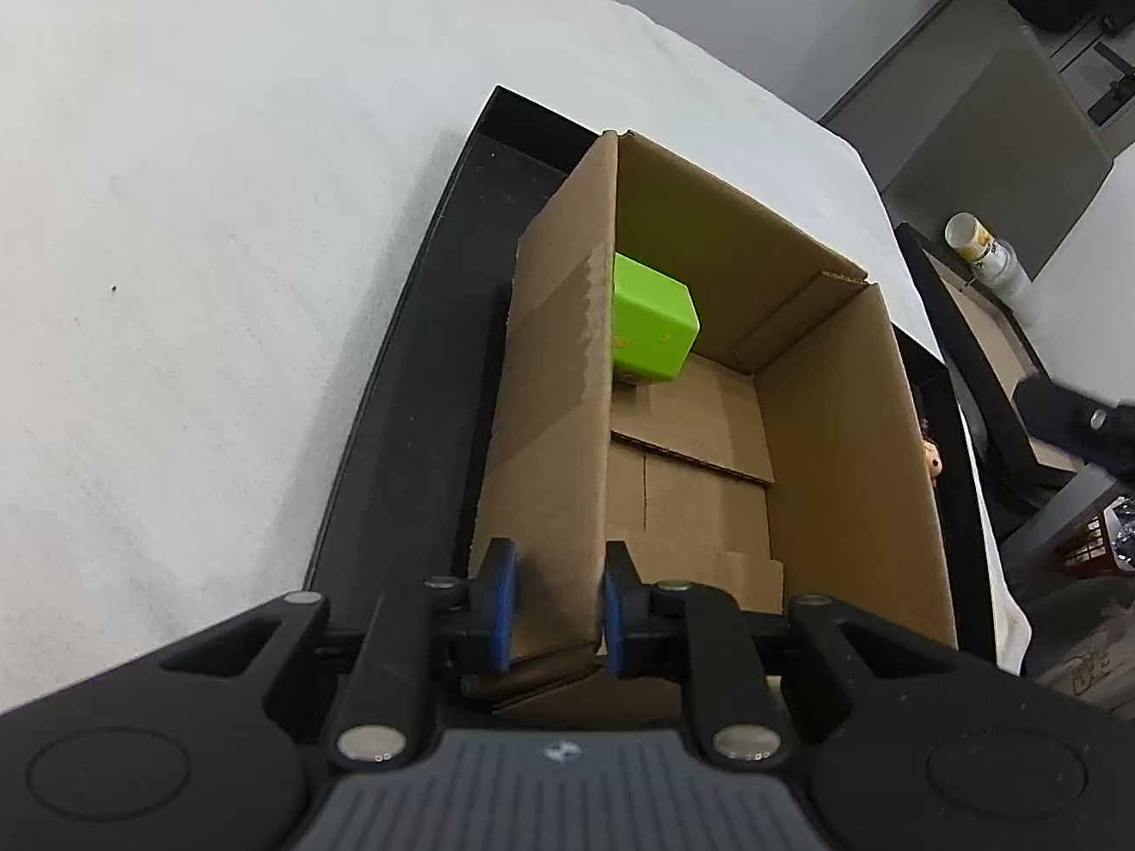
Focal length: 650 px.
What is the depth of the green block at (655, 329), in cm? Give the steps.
Physical size ~ 4.7 cm
Edges: (655, 380), (656, 272)
Size in the image = sqrt((656 - 655)**2 + (380 - 272)**2) = 108 px
Depth = focal length * physical size / size in the image = 650 * 4.7 / 108 = 28.3 cm
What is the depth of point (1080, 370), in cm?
82.6
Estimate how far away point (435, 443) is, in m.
0.248
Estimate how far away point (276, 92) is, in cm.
30.3
